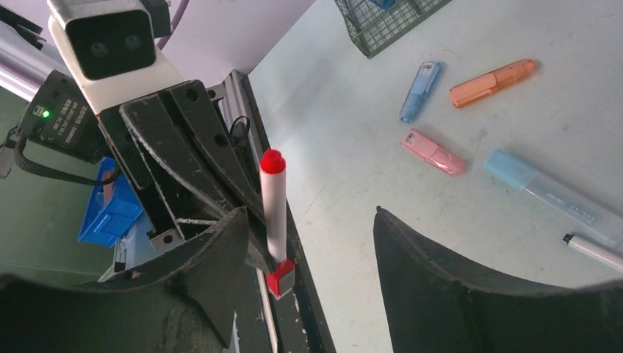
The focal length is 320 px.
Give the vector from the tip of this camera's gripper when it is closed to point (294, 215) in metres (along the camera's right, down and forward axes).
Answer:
(-0.027, 0.042, 0.329)

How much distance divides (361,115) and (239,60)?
47.2 cm

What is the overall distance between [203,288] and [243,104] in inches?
26.19

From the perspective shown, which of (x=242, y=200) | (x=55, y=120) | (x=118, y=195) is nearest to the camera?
(x=242, y=200)

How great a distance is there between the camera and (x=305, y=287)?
419mm

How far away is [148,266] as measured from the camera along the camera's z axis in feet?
0.267

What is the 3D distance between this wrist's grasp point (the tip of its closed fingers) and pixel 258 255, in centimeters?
3.7

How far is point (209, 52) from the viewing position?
2.503 feet

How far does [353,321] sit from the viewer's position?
0.357m

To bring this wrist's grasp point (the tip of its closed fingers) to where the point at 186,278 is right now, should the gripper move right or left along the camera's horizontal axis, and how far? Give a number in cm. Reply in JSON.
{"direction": "left", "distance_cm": 2.9}

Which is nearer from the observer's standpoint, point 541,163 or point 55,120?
point 55,120

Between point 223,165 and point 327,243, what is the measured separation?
266 millimetres

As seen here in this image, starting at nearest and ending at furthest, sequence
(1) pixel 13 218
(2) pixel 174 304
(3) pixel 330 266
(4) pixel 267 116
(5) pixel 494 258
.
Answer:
1. (2) pixel 174 304
2. (5) pixel 494 258
3. (3) pixel 330 266
4. (4) pixel 267 116
5. (1) pixel 13 218

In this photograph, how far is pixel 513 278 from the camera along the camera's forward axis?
73 millimetres

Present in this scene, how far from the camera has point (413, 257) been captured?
89 millimetres

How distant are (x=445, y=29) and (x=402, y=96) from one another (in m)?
0.106

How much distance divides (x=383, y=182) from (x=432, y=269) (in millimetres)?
325

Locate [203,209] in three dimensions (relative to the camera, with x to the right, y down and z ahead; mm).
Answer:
(-69, 20, 195)

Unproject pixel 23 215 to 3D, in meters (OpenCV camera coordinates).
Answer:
(-1.152, 0.155, 1.243)

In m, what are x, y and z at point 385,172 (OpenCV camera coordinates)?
(0.090, -0.005, 0.402)

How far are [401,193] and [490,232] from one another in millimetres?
105

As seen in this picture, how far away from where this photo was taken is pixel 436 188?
1.150 ft

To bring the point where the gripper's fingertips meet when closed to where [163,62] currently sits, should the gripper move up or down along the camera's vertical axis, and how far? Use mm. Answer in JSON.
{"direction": "up", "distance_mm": 90}

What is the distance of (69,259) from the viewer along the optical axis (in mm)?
1312

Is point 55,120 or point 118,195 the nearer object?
point 55,120

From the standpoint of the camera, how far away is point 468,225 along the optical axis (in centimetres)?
31.5

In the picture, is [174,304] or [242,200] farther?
[242,200]
